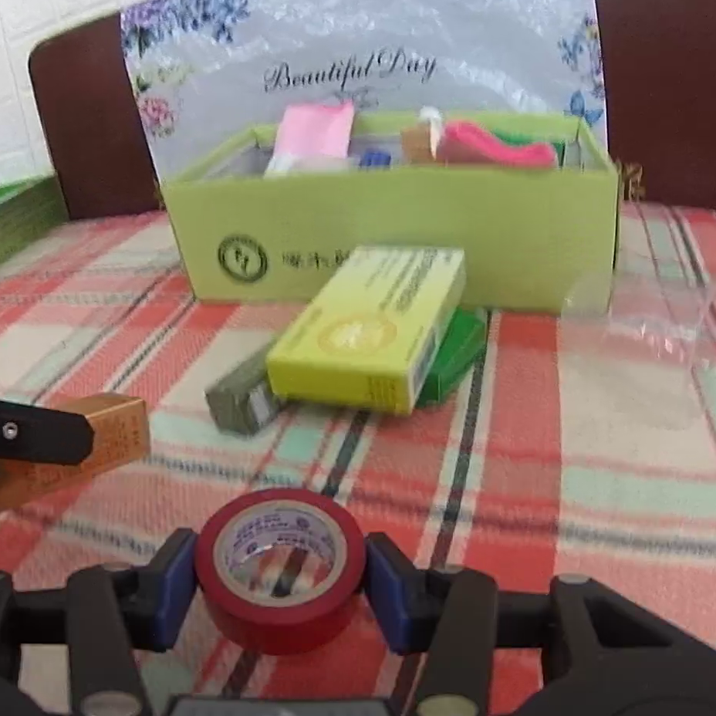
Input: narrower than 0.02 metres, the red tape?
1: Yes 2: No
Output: 2
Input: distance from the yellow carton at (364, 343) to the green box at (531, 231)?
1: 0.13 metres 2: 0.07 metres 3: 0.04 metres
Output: 1
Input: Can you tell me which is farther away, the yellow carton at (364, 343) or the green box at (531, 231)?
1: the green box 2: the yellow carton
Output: 1
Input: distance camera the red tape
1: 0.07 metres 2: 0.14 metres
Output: 2
